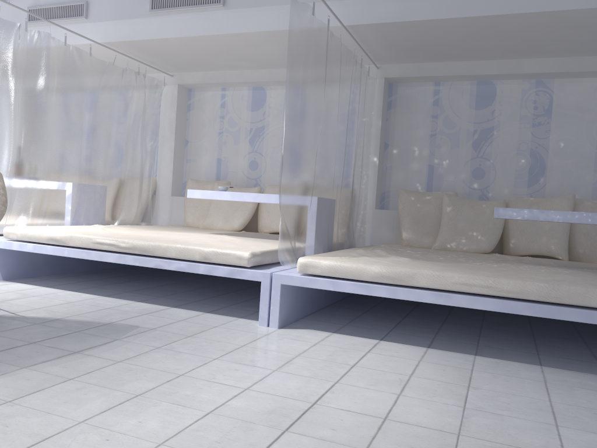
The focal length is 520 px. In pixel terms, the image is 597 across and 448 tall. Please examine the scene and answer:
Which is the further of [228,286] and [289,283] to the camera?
[228,286]

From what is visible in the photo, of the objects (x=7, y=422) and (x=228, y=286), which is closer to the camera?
(x=7, y=422)

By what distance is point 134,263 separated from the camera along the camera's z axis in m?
3.16

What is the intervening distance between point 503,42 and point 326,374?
301 centimetres

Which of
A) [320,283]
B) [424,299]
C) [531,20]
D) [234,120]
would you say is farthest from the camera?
[234,120]

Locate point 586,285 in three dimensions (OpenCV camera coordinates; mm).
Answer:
(1305, 279, 2341)

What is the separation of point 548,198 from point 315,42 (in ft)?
7.47

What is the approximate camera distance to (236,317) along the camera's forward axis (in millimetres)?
3020

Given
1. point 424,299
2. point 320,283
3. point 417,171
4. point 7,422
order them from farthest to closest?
point 417,171 > point 320,283 > point 424,299 > point 7,422

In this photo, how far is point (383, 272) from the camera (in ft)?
8.50

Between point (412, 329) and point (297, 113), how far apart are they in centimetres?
142

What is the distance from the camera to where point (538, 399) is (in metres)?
1.95

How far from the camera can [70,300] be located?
3.18m

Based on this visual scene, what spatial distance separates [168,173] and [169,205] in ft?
1.12

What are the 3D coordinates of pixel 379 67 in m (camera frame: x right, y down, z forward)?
(0.73, -1.41, 4.65)

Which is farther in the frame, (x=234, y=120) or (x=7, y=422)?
(x=234, y=120)

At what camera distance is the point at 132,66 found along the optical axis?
532cm

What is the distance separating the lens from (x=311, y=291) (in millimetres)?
3259

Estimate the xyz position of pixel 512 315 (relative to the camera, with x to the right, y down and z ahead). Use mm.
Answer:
(1530, 656, 3693)

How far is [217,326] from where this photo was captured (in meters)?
2.76

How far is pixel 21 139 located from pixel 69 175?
0.51 m

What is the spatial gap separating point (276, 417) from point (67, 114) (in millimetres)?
3513

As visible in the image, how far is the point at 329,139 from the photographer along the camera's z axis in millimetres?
3516
